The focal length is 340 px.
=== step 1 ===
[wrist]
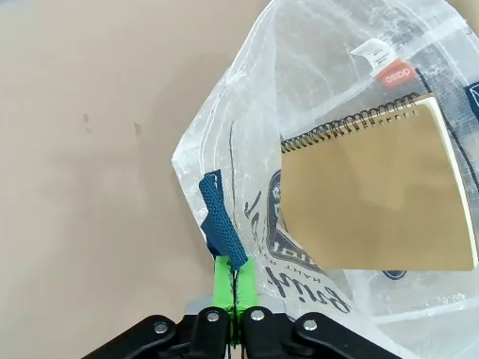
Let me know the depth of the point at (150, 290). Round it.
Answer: 35 cm.
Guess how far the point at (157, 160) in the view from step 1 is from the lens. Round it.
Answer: 36 cm.
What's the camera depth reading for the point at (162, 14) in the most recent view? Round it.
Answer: 36 cm.
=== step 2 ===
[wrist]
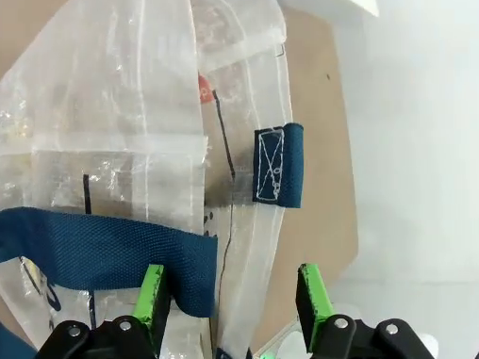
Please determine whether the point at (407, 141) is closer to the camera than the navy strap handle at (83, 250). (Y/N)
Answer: N.
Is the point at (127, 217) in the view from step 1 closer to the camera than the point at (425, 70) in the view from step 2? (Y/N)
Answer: Y.
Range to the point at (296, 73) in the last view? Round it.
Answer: 62 cm.
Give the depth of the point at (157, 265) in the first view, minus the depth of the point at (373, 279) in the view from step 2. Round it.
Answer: -109 cm.
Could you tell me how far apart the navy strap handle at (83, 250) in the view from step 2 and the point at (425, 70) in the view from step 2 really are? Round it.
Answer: 140 cm.
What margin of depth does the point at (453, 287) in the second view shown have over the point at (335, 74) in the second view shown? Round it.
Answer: 46 cm.
